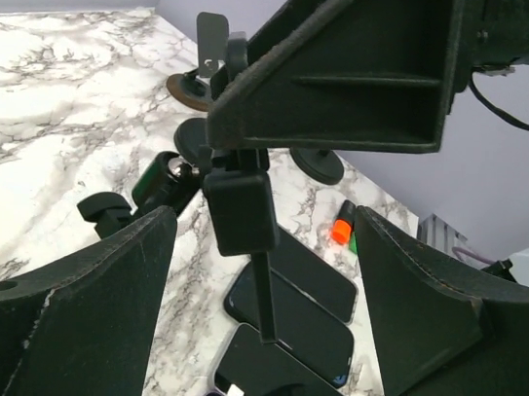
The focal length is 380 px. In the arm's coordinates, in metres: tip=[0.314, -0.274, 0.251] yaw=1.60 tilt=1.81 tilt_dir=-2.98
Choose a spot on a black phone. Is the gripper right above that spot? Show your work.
Black phone: pixel (310, 333)
Going straight down, the gripper lands at: (264, 215)
Error right in the image ≈ 0.168 m
Error up in the image ≈ 0.123 m (as if seen from straight overhead; perspective puts the point's pixel below the landing spot)
Image right, in the arm's axes = (cos(yaw), sin(yaw)) = (cos(1.60), sin(1.60)) = (-0.029, 1.000)
Image up, in the arm's axes = (-sin(yaw), cos(yaw)) = (-1.000, -0.029)
Move = error right * image right + error up * image up = 0.168 * (-0.029, 1.000) + 0.123 * (-1.000, -0.029) = (-0.128, 0.164) m
Target = tip + move = (0.314, -0.274) + (-0.128, 0.164) = (0.186, -0.110) m
Distance to move = sqrt((-0.128)^2 + 0.164^2) = 0.208 m
Lined up (within 0.02 m)? 0.208 >= 0.02, so no
